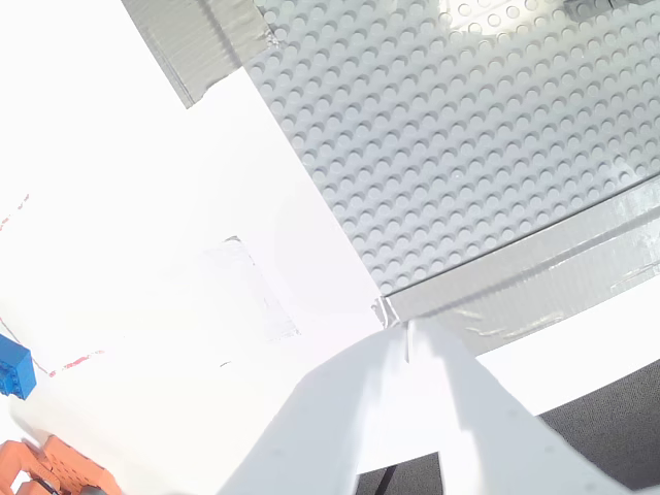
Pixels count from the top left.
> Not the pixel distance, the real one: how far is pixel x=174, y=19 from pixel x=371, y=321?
15.7cm.
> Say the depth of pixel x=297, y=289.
24.9cm.
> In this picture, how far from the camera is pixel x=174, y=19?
20.1cm.
